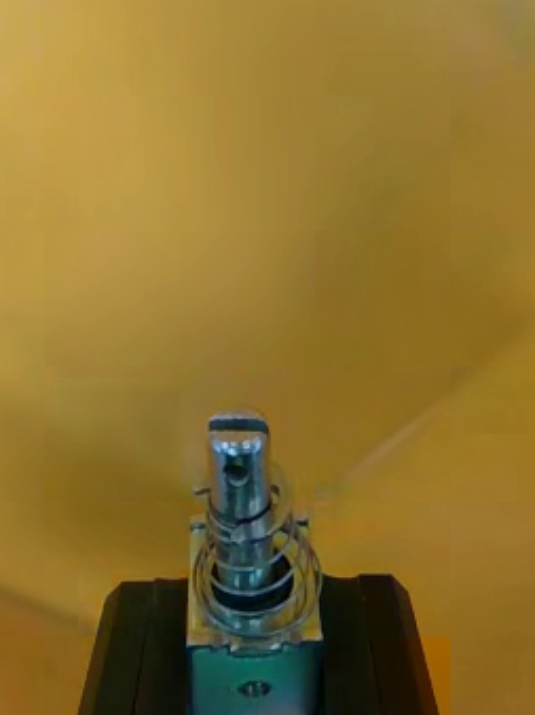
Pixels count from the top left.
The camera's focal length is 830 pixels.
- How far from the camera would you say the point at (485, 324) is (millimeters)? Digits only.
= 162
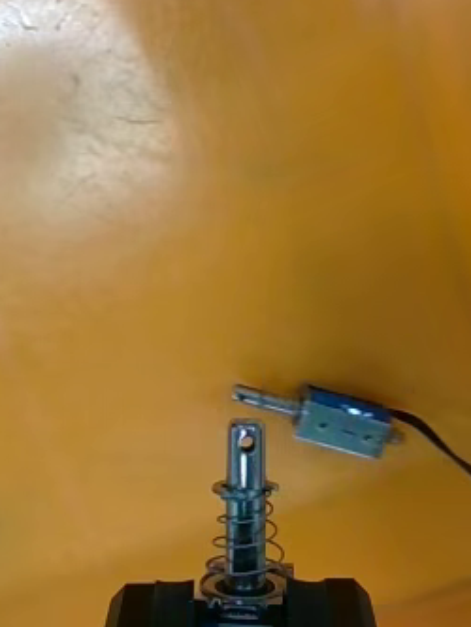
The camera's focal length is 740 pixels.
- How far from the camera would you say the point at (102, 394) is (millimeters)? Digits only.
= 252
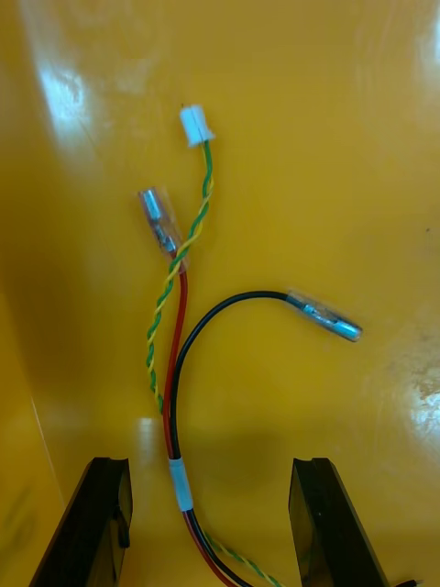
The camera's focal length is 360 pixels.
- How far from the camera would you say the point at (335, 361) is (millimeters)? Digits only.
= 107
